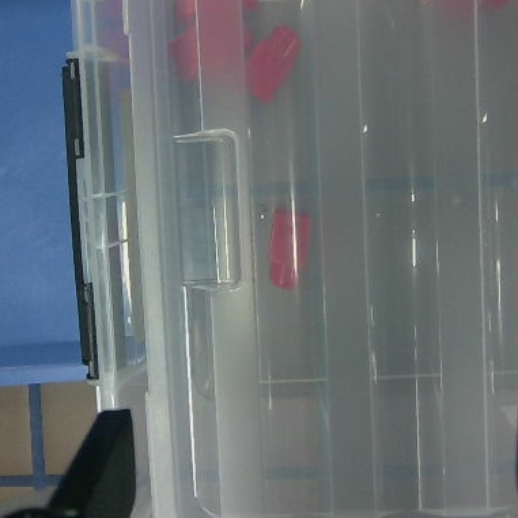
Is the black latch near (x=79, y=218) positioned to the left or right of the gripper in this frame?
Left

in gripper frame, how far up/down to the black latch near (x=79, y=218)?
Up by 1.0 inches

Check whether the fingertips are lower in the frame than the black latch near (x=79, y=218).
Yes

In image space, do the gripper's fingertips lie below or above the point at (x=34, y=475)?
Above

